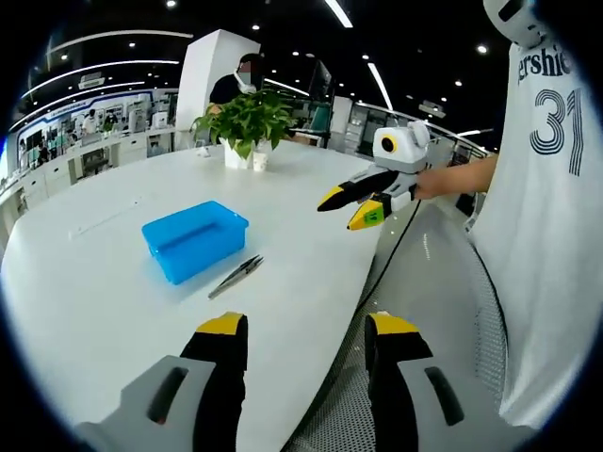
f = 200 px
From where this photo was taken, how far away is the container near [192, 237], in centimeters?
34.2 centimeters.
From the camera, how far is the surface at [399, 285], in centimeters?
31.3 centimeters.
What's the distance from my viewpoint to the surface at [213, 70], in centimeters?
210.1 centimeters.
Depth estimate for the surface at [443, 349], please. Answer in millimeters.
203 millimeters.
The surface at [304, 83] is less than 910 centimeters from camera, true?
Yes.
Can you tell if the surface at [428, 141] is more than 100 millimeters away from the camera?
Yes.
